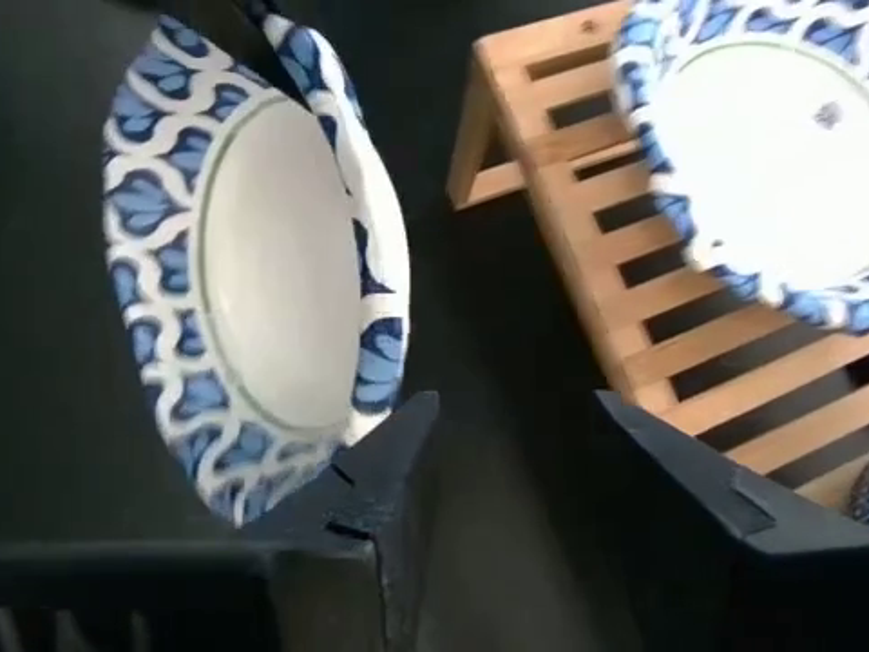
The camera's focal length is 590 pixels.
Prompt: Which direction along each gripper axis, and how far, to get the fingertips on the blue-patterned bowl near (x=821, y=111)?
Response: 161 mm right / 52 mm up / 212 mm forward.

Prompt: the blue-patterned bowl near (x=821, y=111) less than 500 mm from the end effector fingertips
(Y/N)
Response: Y.

